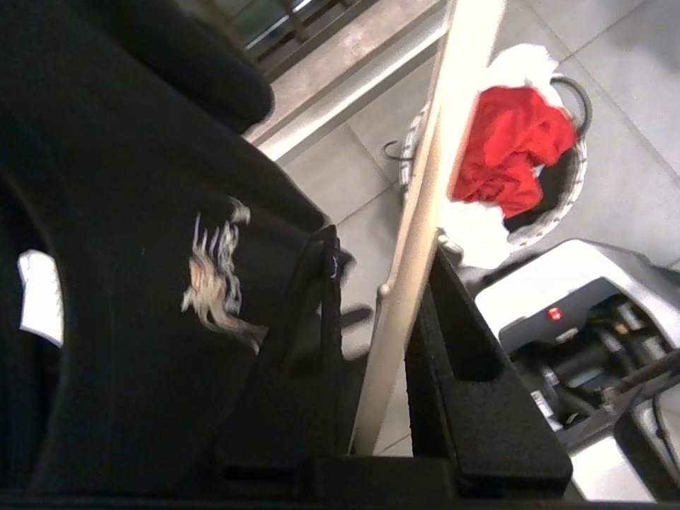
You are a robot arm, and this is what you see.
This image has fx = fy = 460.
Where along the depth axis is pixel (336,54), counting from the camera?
1.082 m
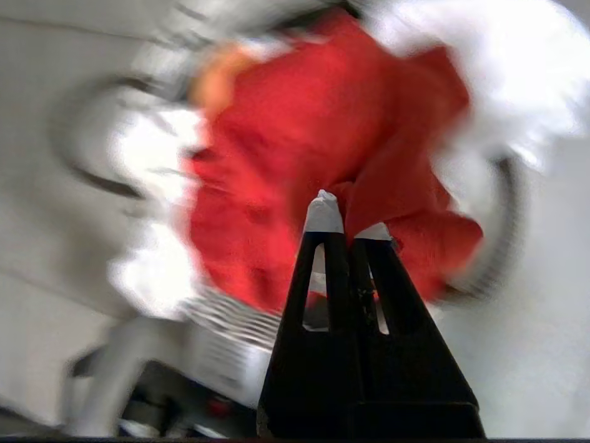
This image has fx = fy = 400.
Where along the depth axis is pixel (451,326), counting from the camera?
0.633 m
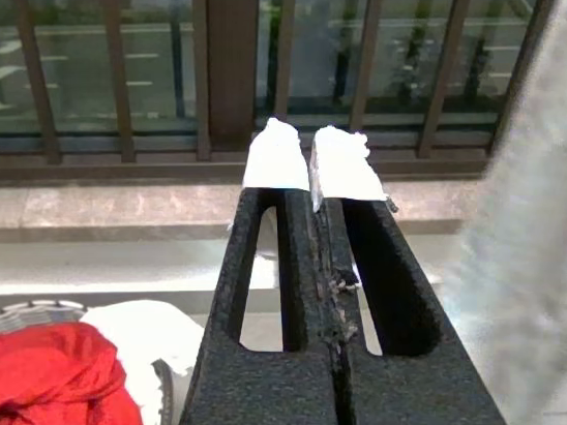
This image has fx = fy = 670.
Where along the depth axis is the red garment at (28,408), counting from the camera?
0.711 m
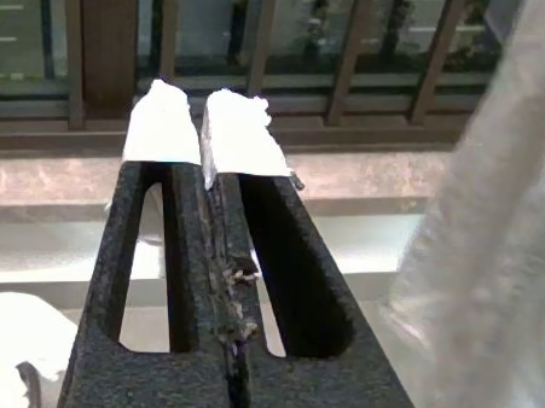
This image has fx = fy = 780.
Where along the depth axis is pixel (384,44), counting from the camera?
1.103 m
